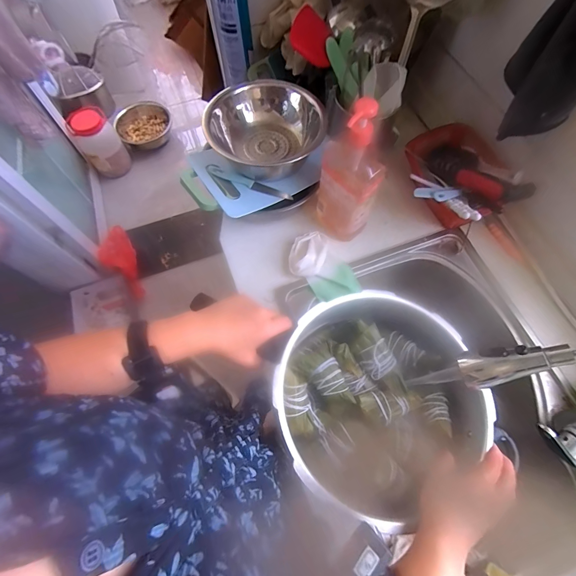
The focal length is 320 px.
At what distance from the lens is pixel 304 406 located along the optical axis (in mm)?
438

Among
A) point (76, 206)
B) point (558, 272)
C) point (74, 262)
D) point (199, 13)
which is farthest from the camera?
point (76, 206)

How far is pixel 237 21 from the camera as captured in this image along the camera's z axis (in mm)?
667

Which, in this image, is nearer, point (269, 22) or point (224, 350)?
point (224, 350)

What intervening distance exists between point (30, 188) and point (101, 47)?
1181 mm

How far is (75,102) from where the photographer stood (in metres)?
1.712

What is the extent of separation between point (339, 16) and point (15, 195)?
1.063m

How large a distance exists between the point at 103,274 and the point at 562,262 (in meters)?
1.622

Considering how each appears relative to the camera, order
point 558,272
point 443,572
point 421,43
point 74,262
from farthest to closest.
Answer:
point 74,262 → point 421,43 → point 558,272 → point 443,572

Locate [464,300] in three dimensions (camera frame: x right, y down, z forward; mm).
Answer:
(374, 27, 675)

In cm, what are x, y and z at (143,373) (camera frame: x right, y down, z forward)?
(-16.3, 9.6, 35.9)

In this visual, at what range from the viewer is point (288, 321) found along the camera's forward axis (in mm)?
423

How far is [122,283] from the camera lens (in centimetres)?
150.9

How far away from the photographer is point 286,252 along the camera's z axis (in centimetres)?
68.4

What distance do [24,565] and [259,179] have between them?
1.967 feet

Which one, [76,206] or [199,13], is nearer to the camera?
[199,13]

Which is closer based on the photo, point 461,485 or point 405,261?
point 461,485

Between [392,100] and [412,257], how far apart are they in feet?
1.015

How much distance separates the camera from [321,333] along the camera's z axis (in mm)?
524

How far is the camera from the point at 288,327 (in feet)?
1.386

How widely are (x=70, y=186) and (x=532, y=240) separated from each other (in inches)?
79.12

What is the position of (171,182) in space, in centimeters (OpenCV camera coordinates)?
(-67.1, -60.7, 183.8)

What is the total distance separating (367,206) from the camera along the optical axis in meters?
0.602
